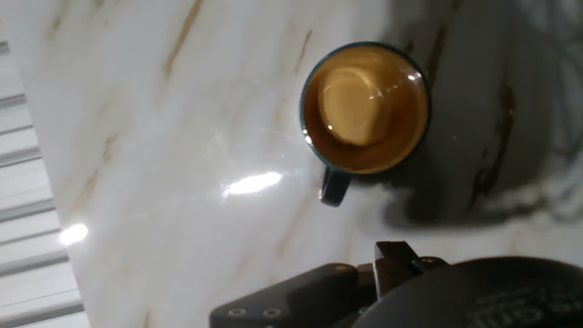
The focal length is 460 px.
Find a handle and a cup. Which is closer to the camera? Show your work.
Handle: pixel (335, 177), depth ≈ 29.7 cm
Cup: pixel (364, 98), depth ≈ 37.9 cm
Comparison: 29.7 < 37.9
Answer: handle
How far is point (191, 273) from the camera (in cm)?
38.6
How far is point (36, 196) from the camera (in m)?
0.381
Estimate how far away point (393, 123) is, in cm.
37.3
